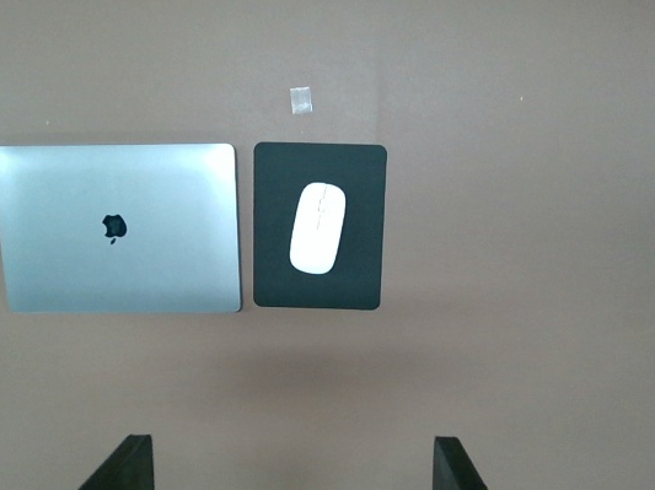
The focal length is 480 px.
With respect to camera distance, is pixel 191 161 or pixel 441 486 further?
pixel 191 161

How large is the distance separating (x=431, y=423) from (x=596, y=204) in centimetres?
35.2

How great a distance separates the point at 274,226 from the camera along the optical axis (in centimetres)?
60.1

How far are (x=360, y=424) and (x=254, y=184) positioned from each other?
0.348m

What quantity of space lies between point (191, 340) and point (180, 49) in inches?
14.26

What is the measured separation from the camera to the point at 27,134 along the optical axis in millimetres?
590

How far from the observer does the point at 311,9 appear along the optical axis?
0.568 metres

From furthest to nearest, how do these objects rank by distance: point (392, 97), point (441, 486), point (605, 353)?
1. point (605, 353)
2. point (392, 97)
3. point (441, 486)

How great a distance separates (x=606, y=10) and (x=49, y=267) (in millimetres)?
746

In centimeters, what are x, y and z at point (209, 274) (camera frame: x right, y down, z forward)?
(-15.0, 3.8, 60.3)

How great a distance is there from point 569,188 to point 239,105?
1.371 feet

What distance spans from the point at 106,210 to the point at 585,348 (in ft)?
2.103

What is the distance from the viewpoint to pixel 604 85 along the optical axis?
1.884 ft

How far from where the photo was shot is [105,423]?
2.099 ft

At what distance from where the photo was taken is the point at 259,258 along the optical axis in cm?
60.7

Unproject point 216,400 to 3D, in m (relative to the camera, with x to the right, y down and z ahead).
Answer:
(-0.150, 0.212, 0.633)

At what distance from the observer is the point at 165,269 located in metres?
0.603

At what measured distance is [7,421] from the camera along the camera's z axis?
642mm

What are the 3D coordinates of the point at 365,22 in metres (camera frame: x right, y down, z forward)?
(0.045, -0.260, 0.569)

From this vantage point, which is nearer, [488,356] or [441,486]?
[441,486]

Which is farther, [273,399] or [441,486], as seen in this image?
[273,399]

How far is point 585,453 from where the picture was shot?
63.6 cm

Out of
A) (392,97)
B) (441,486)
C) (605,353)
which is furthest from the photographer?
(605,353)
